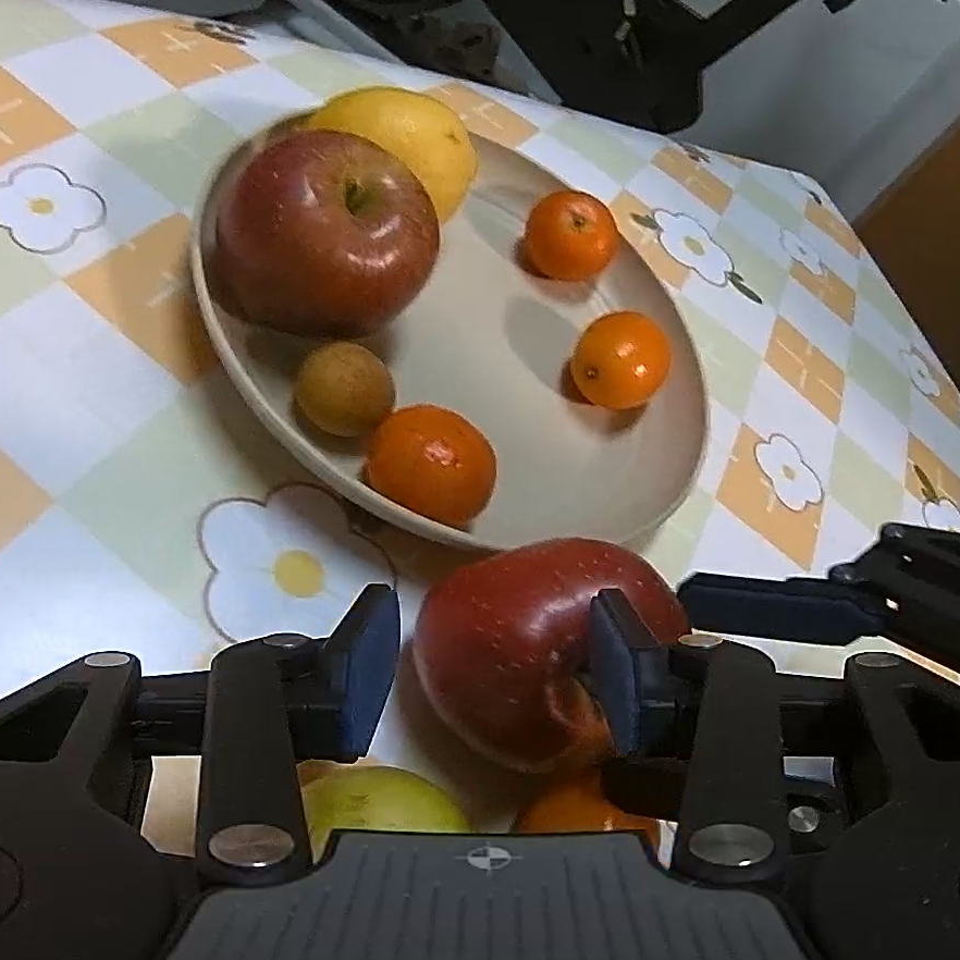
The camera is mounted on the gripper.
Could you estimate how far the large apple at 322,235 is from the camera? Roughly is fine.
about 21 cm
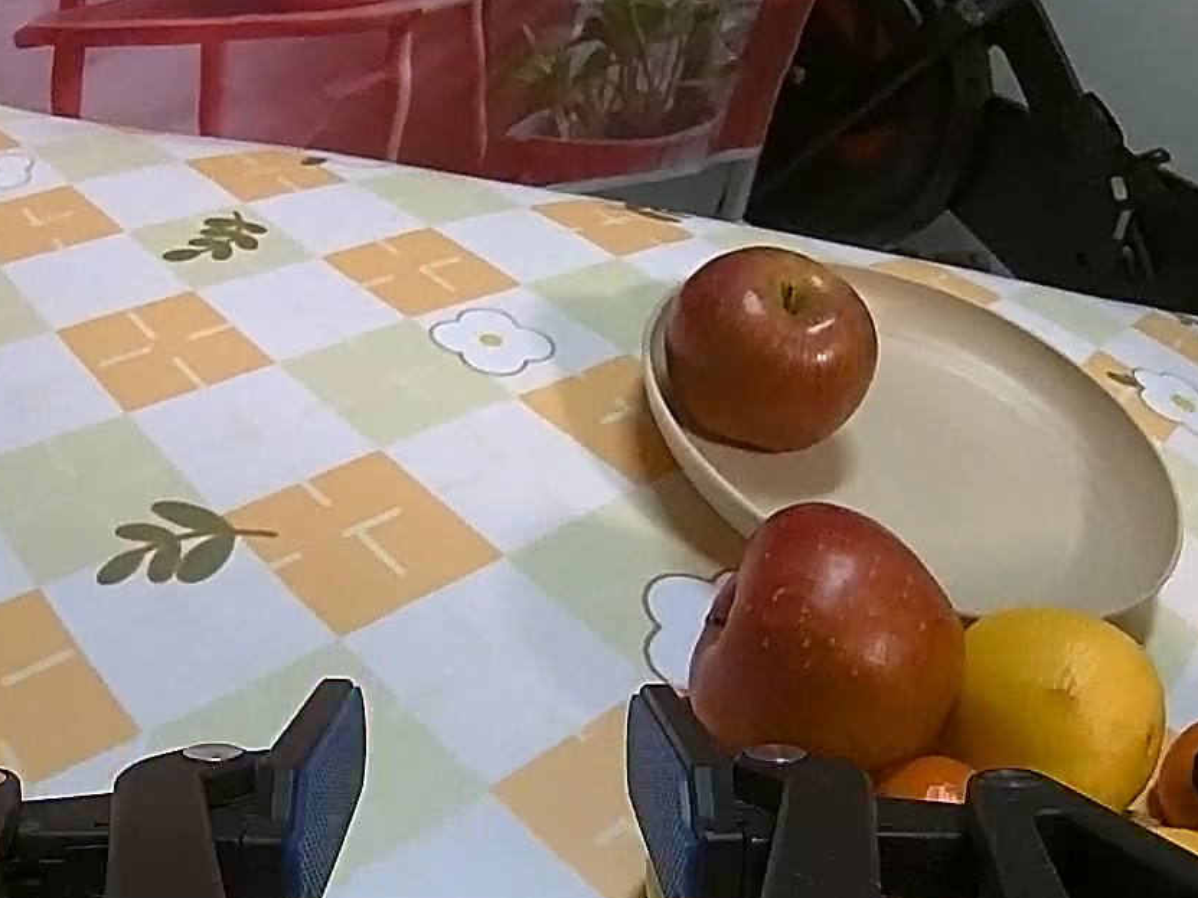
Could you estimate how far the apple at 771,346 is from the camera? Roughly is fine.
about 31 cm
